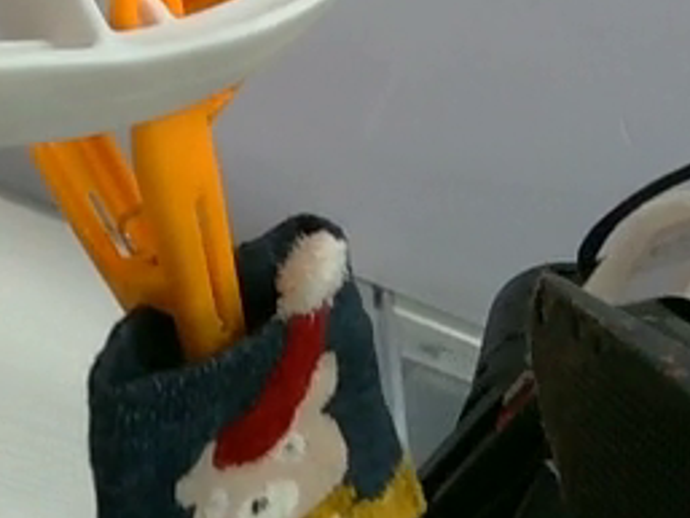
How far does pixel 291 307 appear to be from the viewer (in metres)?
0.19

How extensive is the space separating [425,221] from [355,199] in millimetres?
58

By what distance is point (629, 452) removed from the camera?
4.60 inches

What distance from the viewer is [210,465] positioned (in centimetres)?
19.0

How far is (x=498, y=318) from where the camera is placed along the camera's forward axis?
1.212ft

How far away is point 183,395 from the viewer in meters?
0.18

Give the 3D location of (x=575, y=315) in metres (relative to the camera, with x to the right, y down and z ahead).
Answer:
(0.028, 0.007, 0.135)

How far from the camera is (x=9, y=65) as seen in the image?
4.41 inches

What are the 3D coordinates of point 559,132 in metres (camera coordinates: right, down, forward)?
(0.143, -0.086, 0.731)

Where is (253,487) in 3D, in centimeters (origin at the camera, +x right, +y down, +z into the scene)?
(-1.7, 4.1, 19.5)

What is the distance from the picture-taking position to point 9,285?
64.0cm

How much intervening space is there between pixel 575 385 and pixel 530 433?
12.7cm

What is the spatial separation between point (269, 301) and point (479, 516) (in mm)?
103

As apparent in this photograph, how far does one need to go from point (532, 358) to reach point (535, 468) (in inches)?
4.28

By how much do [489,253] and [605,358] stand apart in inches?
27.75

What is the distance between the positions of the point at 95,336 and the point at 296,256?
0.50 metres

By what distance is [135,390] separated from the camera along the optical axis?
18.0cm

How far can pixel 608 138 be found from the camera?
2.421 ft
